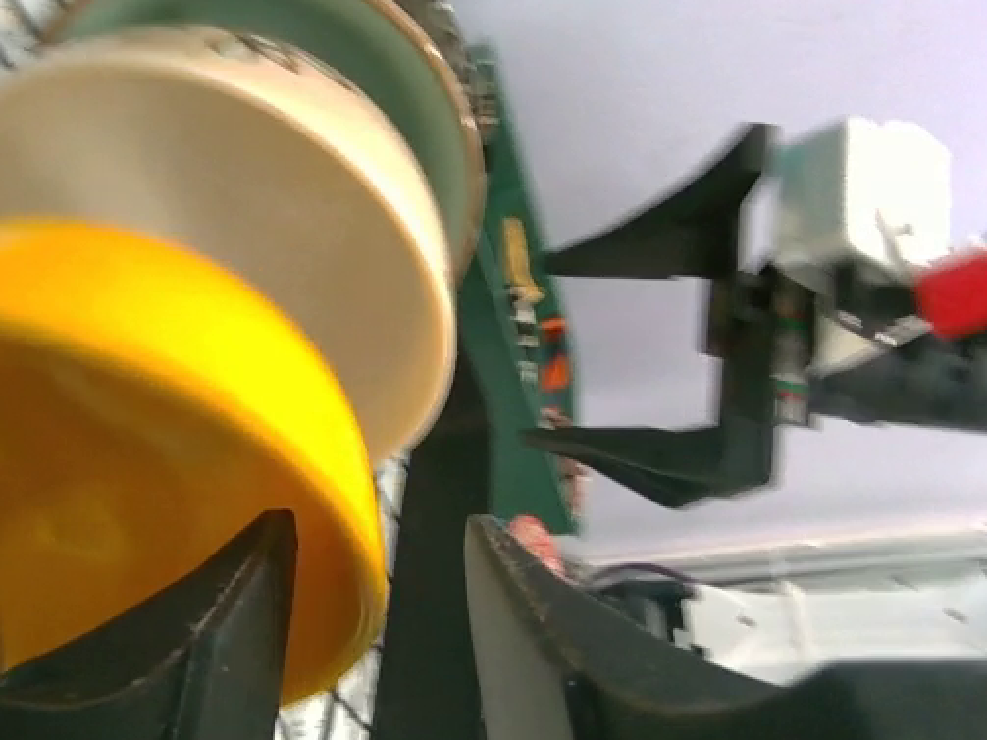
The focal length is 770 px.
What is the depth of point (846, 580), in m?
0.829
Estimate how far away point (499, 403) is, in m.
0.475
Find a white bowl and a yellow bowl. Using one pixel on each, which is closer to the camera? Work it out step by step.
White bowl: at (214, 142), depth ≈ 13.8 cm
Yellow bowl: at (146, 364), depth ≈ 9.4 cm
Depths: 9.4 < 13.8
Answer: yellow bowl
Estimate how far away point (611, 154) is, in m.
0.598
